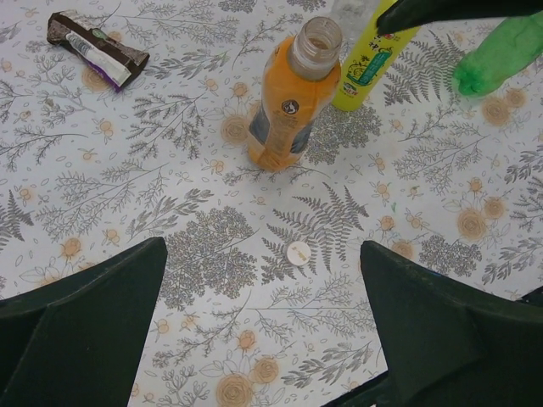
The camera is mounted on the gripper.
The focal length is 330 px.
Q1. If the two objects were actually the same size, which would look bigger in the image, the bottle at column 302, row 71 or the small round cap at column 299, row 252?
A1. the bottle

Q2. Scanning the photo from top to bottom, which of the small round cap at column 299, row 252 or the bottle at column 302, row 71 would you reach first?
A2. the bottle

